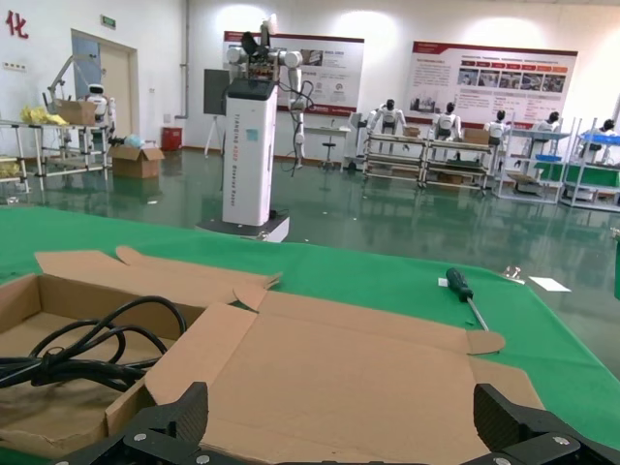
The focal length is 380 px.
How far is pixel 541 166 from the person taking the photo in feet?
17.76

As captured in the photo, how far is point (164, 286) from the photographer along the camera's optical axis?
54.1cm

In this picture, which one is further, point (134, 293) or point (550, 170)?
point (550, 170)

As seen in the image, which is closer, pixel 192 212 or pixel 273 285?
pixel 273 285

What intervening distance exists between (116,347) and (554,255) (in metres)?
3.88

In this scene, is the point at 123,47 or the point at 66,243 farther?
the point at 123,47

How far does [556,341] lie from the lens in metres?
0.53

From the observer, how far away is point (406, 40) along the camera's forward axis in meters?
6.03

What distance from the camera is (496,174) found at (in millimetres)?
5740

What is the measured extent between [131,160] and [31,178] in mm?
1137

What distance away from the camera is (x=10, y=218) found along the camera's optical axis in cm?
82.5

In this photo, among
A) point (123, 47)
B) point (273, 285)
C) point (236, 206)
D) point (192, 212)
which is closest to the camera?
point (273, 285)

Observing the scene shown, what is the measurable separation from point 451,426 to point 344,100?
21.515 ft

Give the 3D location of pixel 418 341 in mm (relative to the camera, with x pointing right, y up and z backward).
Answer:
(128, -129, -456)

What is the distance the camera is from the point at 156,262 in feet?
2.24

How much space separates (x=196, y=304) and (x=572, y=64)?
23.292 feet

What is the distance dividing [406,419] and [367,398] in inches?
1.49

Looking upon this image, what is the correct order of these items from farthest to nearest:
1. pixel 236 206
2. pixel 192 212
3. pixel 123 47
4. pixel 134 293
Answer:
1. pixel 123 47
2. pixel 192 212
3. pixel 236 206
4. pixel 134 293

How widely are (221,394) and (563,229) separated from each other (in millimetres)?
5015

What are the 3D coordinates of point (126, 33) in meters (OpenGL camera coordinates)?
(-2.880, 3.125, -5.823)

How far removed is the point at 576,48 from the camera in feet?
18.42

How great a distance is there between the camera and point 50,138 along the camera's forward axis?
4.77m

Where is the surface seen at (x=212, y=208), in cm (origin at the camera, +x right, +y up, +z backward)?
(-105.2, 27.5, -401.7)
